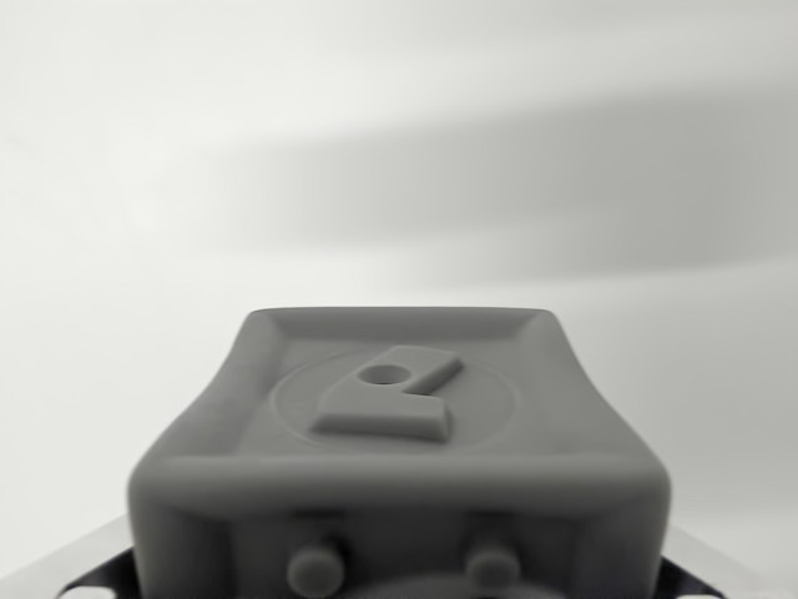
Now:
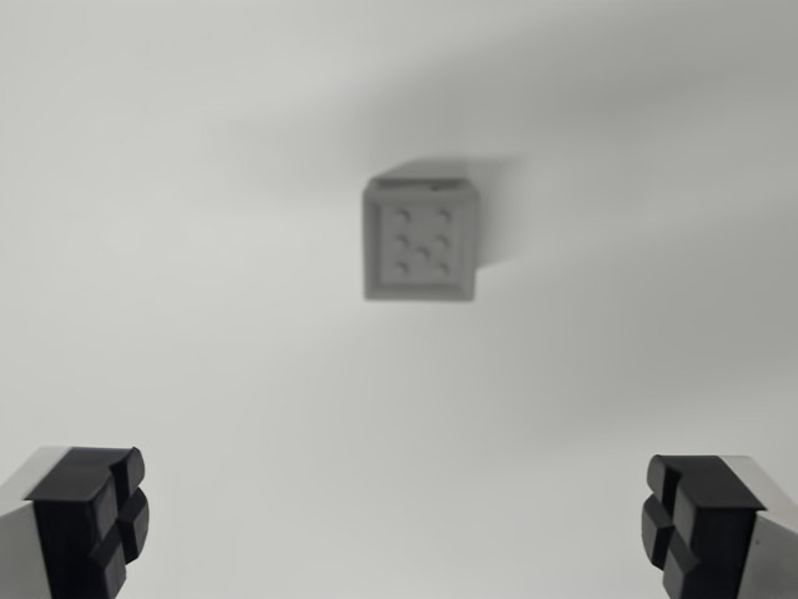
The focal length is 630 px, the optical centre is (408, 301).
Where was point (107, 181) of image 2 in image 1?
out of view
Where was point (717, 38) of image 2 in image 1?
[634, 146]
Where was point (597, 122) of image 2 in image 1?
[476, 222]
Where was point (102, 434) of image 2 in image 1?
out of view
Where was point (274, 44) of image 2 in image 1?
[72, 51]
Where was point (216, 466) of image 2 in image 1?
out of view
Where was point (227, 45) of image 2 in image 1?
[10, 43]
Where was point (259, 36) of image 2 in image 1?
[53, 39]
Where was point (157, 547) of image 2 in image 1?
out of view
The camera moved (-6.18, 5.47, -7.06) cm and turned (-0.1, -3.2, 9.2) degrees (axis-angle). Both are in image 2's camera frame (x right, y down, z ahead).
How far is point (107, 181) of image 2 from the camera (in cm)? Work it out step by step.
In image 1: out of view, so can't triangulate
Depth by eye ≈ 34.6 cm
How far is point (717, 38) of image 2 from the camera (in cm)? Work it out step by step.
In image 1: (634, 146)
Lens distortion: small
With the camera's turn undone = (634, 146) rotated by (0.1, 3.2, -9.2) degrees = (646, 104)
Shift in x = 646 - 717 = -71 px
Pixels from centre = 646 - 408 = 238 px
Depth = (focal length · move right - pixels from centre · move ahead) / shift = (630 · (-6.18) - 238 · (-7.06)) / (-71) = (-3893.4 - (-1680.28)) / (-71) = -2213.12 / (-71) = 31.2 cm
